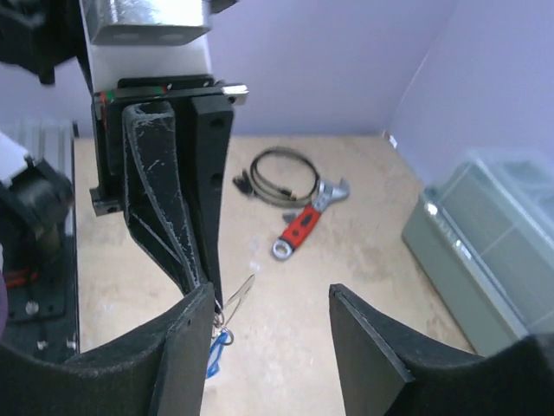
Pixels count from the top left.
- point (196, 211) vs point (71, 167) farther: Point (71, 167).
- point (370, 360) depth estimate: 8.1 centimeters.
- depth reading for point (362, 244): 67.9 centimeters.
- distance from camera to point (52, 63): 25.1 centimeters.
